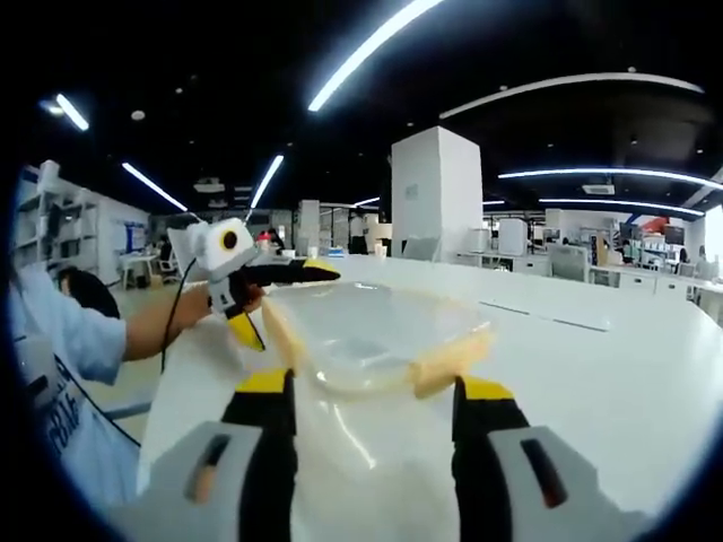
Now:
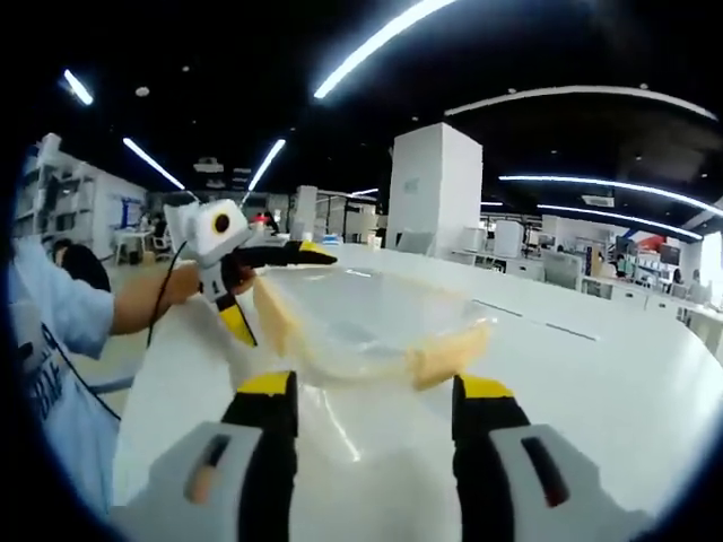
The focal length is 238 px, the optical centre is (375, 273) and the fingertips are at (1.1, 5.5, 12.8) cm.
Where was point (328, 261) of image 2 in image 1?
[331, 277]
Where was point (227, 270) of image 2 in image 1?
[235, 286]
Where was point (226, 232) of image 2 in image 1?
[234, 248]
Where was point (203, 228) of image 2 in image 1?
[212, 245]
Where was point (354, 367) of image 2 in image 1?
[360, 381]
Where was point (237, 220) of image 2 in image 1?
[244, 237]
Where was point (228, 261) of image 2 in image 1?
[236, 278]
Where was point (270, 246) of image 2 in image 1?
[276, 264]
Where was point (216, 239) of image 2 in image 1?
[224, 256]
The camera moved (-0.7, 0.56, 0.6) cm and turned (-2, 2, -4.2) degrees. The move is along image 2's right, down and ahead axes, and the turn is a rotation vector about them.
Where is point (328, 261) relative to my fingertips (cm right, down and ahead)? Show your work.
Match in image 1: (331, 277)
Lens distortion: small
With the camera's turn undone = (331, 277) rotated by (2, -2, 4.2) degrees = (322, 265)
Shift in x = 322 − 328 = -6 px, too small to triangulate
Depth by eye ≈ 28.6 cm
Right of the camera ≈ -5.8 cm
Down from the camera ≈ -1.5 cm
Offset = (right, down, depth) − fingertips = (-5.8, -1.5, 28.6) − (1.1, 5.5, 12.8) = (-6.9, -7.0, 15.8) cm
Between the fingers? no
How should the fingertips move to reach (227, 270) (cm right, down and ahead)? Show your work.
Match in image 1: (235, 286)
Lens distortion: too large to triangulate
Depth by eye ≈ 24.3 cm
Right of the camera ≈ -17.6 cm
Down from the camera ≈ -0.3 cm
Offset = (right, down, depth) − fingertips = (-17.6, -0.3, 24.3) − (1.1, 5.5, 12.8) = (-18.7, -5.8, 11.5) cm
Between the fingers? no
